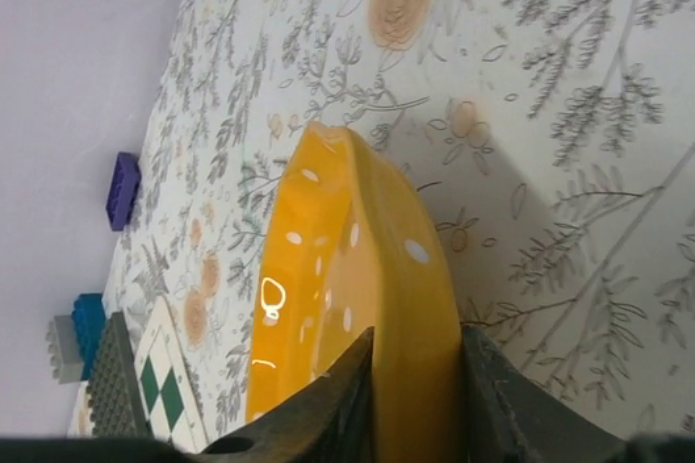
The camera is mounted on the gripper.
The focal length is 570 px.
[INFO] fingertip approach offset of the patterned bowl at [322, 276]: 63 millimeters
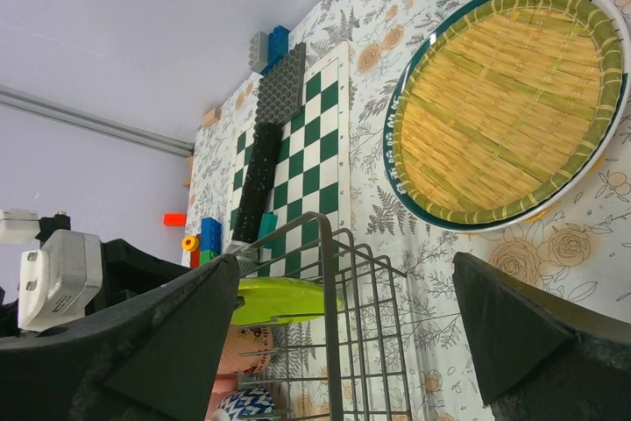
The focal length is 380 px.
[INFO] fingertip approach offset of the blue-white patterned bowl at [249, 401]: 30 millimeters
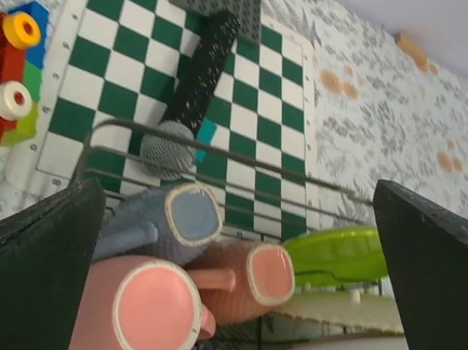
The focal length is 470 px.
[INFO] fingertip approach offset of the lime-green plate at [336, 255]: 83 millimeters
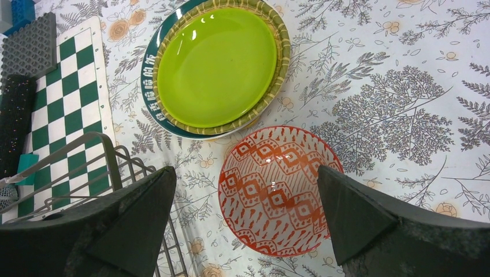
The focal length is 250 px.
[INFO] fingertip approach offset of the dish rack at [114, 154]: 53 millimeters
